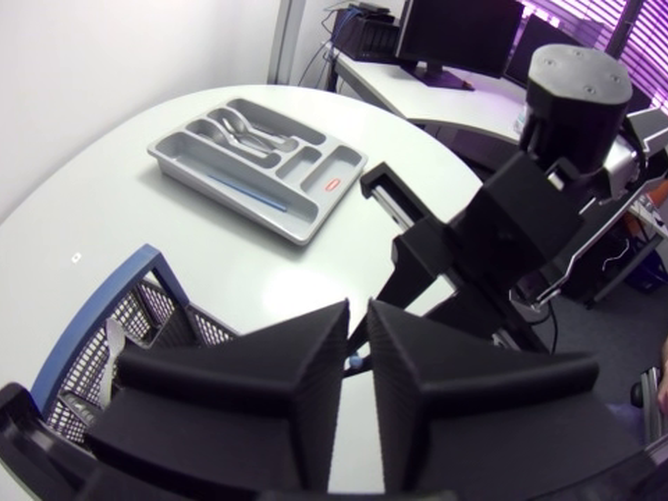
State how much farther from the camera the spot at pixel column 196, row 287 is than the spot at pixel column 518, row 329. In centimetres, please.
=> 27 centimetres
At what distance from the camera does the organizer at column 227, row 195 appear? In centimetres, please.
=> 47 centimetres
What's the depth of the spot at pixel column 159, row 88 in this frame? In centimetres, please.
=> 70 centimetres
